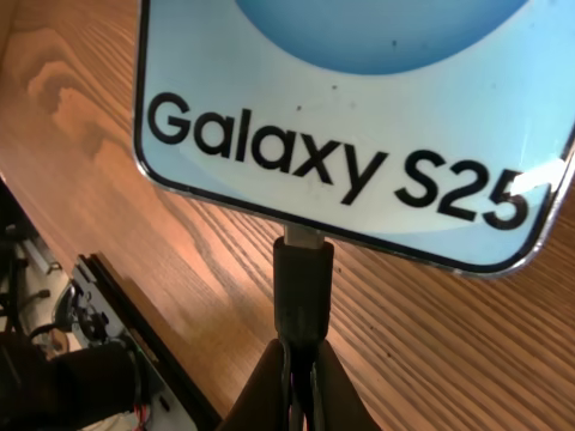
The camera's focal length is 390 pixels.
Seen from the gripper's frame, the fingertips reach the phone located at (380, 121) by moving 12 millimeters to the right, 60 millimeters up and 14 millimeters back.
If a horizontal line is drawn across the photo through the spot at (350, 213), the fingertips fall below it.
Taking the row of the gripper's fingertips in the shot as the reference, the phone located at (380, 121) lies above it.
